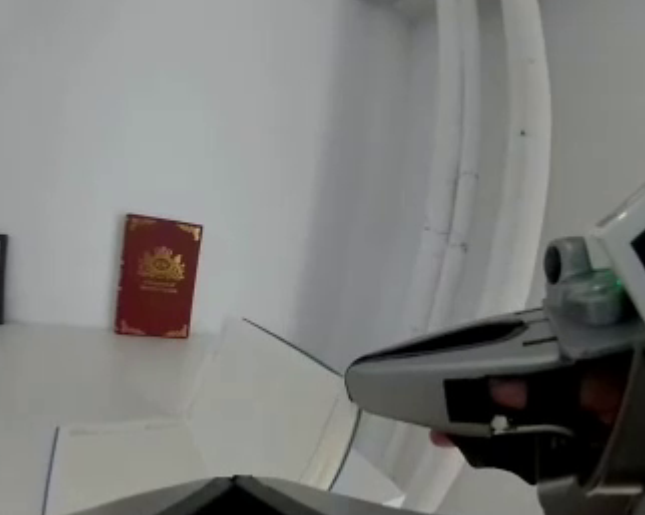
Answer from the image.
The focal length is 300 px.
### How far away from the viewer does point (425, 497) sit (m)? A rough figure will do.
0.55 m or so.

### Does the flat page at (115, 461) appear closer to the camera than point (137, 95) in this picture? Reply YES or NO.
YES

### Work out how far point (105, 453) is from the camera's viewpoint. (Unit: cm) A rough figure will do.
Roughly 19 cm from the viewpoint.

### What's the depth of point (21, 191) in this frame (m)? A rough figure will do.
Depth: 0.44 m.

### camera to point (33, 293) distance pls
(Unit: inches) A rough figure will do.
Point (33, 293) sits about 18 in away.

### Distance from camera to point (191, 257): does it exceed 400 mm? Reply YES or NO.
YES

